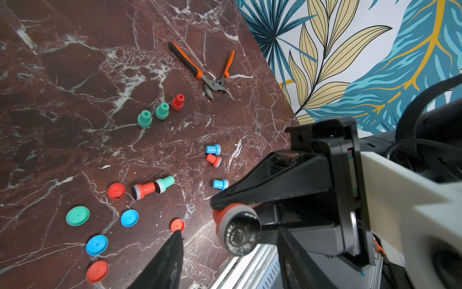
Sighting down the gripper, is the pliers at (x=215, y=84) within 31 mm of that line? no
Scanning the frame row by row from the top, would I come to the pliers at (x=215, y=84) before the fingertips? yes
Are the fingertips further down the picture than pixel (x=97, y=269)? no
